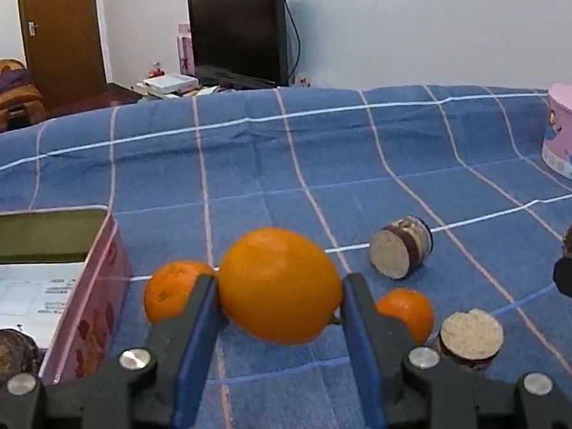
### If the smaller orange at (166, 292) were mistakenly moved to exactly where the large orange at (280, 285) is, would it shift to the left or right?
Right

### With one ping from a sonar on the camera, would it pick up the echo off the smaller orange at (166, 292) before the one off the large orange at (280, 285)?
No

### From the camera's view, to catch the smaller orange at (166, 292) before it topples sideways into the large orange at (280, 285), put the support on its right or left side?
Right

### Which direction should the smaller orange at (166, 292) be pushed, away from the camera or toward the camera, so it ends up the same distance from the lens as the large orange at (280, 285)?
Toward the camera

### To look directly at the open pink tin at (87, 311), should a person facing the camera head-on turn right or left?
Right

